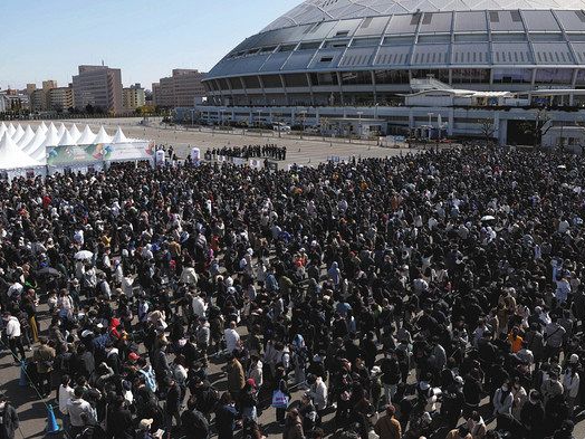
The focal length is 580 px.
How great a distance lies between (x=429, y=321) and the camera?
36.7 feet

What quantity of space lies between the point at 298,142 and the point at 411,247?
49603 millimetres

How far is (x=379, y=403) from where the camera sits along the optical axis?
10224 mm

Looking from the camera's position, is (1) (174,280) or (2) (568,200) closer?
(1) (174,280)

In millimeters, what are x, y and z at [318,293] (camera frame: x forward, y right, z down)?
(13335, 610, 1709)

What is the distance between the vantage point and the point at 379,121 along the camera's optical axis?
7556 centimetres

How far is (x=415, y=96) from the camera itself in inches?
2871

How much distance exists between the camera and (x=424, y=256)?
54.2 ft

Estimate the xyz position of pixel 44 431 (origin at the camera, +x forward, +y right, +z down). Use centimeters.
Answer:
(984, -422, 360)

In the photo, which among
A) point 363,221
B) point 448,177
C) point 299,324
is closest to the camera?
point 299,324

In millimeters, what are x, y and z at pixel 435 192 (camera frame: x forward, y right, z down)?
(26621, 6670, -1245)

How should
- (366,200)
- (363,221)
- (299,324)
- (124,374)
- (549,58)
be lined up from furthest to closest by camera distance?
1. (549,58)
2. (366,200)
3. (363,221)
4. (299,324)
5. (124,374)

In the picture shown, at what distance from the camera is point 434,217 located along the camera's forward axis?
20.8 meters

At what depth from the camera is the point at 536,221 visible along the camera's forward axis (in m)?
19.3

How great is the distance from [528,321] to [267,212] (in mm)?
11488

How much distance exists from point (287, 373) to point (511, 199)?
1679cm

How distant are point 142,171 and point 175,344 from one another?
79.1 feet

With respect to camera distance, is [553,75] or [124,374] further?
[553,75]

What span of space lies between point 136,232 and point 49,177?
14.8 meters

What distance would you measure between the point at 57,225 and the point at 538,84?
75299mm

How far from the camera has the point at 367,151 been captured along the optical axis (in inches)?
2180

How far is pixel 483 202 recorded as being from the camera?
24.0 metres

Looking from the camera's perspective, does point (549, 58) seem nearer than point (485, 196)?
No
